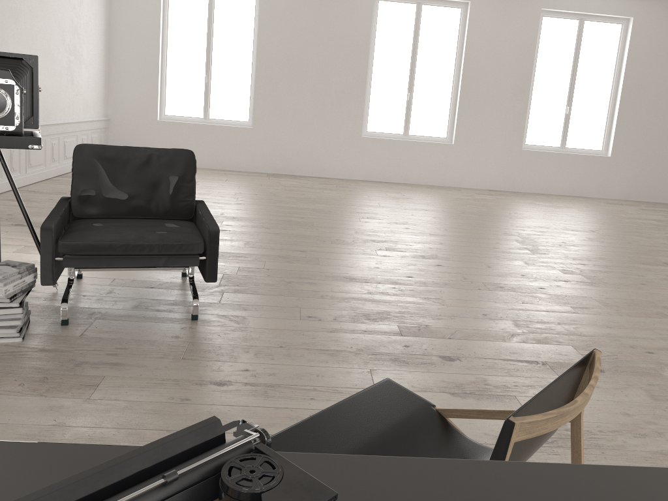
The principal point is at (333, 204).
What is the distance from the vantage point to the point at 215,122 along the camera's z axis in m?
10.9

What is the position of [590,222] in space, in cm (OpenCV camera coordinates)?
(374, 26, 839)

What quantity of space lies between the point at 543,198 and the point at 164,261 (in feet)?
28.5

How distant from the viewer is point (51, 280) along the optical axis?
3.19 metres

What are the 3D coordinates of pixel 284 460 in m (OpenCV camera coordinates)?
(-0.05, 0.27, 0.62)

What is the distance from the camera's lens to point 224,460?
24.3 inches

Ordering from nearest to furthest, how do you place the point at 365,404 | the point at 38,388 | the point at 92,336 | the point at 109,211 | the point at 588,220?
1. the point at 365,404
2. the point at 38,388
3. the point at 92,336
4. the point at 109,211
5. the point at 588,220

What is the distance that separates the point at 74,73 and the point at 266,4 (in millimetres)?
3557

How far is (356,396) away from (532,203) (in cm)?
861

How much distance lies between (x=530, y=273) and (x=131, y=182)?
11.6 ft

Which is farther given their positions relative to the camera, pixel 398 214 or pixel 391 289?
pixel 398 214

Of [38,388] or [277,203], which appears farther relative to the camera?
[277,203]

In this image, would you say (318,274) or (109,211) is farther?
(318,274)

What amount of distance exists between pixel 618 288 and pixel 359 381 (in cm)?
314

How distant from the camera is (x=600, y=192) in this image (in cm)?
1138

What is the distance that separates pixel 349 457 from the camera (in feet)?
2.58

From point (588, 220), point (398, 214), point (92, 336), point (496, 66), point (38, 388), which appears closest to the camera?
point (38, 388)

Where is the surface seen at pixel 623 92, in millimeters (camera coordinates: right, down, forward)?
(5564, -2150, 11065)

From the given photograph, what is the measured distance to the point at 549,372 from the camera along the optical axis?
3205mm

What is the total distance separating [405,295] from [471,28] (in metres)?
7.74

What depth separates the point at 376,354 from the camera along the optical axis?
324 centimetres

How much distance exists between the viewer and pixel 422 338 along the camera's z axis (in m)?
3.53

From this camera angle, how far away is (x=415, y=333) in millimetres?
3610
